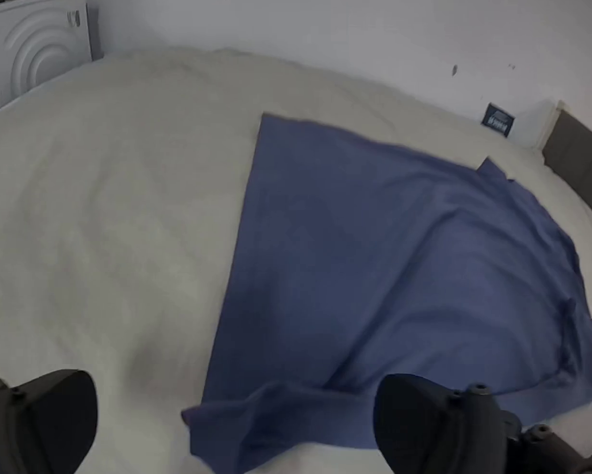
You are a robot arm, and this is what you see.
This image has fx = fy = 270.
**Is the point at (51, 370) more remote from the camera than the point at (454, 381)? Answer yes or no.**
No

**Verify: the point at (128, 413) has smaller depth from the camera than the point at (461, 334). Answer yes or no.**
Yes

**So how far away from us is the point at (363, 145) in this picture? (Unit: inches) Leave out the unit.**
16.7

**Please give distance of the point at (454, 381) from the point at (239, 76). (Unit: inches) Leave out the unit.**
28.4

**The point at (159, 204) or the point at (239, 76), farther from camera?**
point at (239, 76)

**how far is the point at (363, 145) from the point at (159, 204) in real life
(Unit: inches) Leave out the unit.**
12.8

